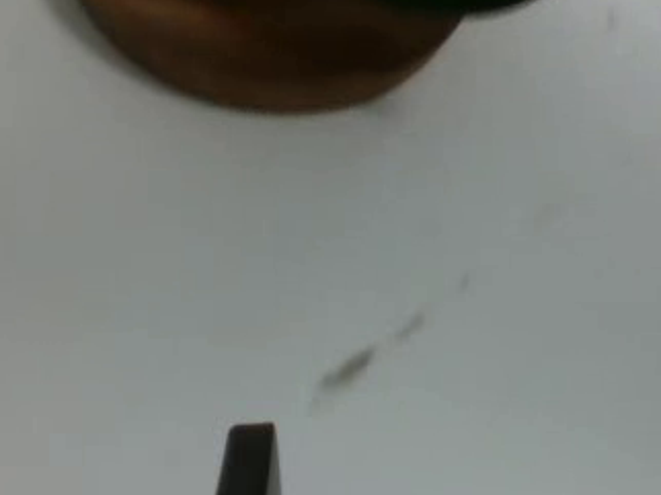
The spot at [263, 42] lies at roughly 16 in from the camera.
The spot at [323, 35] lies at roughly 17 in from the camera.
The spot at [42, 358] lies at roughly 14 in from the camera.
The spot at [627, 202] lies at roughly 17 in from the camera.
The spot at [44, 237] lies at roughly 15 in from the camera.
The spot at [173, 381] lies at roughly 14 in from the camera.
